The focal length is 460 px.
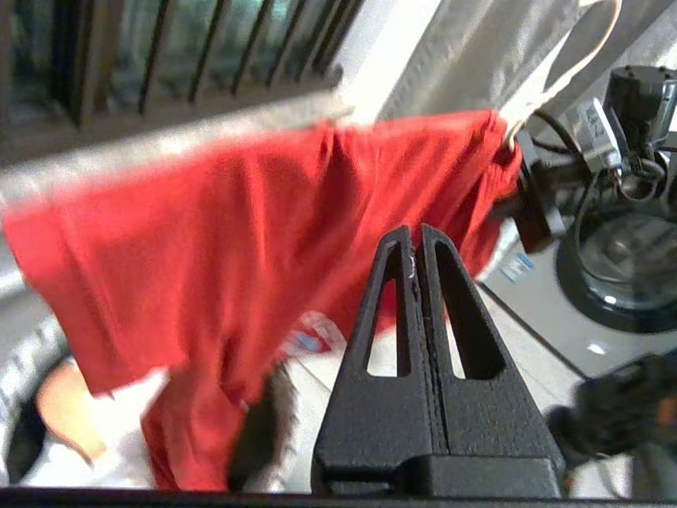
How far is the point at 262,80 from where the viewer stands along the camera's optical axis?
1209 millimetres

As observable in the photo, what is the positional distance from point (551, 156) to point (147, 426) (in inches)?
20.67

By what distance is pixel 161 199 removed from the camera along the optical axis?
210mm

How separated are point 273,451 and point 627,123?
58.1 centimetres

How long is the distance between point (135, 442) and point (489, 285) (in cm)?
133.4

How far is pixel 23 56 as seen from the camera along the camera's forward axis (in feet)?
2.427

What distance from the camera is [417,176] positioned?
28.5 cm

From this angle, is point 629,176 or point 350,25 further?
point 350,25

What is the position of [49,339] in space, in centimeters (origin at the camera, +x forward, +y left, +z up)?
(59.9, 36.1, -10.7)

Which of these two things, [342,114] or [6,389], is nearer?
[6,389]

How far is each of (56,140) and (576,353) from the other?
1.662m

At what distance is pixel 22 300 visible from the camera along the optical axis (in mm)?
878

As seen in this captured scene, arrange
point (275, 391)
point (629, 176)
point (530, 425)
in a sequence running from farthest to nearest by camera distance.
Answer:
point (275, 391) → point (629, 176) → point (530, 425)

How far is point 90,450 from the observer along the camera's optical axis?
1.790 feet

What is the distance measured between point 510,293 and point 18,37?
58.67 inches

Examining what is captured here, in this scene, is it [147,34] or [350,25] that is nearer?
[147,34]

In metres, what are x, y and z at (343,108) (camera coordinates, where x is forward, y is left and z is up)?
(1.422, -0.021, 0.452)

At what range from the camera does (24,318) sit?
0.878 meters

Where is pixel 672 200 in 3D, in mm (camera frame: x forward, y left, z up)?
(392, -306, 50)

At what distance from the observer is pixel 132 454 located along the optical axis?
1.825 ft

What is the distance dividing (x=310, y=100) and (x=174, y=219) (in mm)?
1216

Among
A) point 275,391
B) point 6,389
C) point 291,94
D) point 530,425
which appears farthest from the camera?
point 291,94

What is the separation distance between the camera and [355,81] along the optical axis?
56.40 inches
